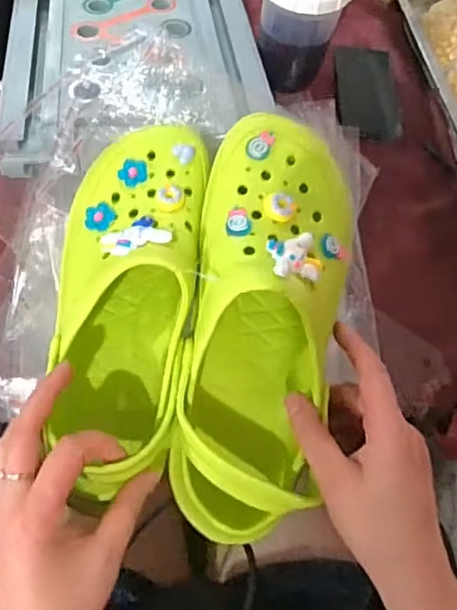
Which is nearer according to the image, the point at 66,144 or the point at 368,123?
the point at 66,144

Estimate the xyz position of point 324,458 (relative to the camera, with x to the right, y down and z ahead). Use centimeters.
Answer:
(5.8, 9.0, 40.0)

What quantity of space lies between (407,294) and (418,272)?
0.030 meters

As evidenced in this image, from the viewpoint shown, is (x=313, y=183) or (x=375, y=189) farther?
(x=375, y=189)

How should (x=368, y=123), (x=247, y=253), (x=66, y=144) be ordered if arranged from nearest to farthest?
(x=247, y=253) < (x=66, y=144) < (x=368, y=123)

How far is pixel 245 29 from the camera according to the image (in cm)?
65.2

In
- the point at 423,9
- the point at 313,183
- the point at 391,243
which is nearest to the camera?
the point at 313,183

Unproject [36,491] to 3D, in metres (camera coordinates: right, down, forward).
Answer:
(-0.112, 0.102, 0.346)

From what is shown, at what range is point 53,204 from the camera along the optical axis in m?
0.495

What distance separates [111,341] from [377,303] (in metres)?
0.253

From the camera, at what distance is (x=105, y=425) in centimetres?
45.2

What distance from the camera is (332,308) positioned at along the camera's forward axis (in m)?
0.431

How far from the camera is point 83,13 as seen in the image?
0.633 metres

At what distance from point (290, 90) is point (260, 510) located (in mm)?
479

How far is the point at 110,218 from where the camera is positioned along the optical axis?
1.450ft

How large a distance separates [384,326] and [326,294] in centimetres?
14.6

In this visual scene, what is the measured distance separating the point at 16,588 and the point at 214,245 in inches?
9.09

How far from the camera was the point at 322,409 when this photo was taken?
417mm

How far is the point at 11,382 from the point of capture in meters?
0.492

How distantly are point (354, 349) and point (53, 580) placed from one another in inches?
9.17

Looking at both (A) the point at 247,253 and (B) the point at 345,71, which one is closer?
(A) the point at 247,253

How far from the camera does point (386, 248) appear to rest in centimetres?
58.6

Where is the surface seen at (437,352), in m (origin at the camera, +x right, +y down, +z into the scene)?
(0.184, 0.034, 0.552)
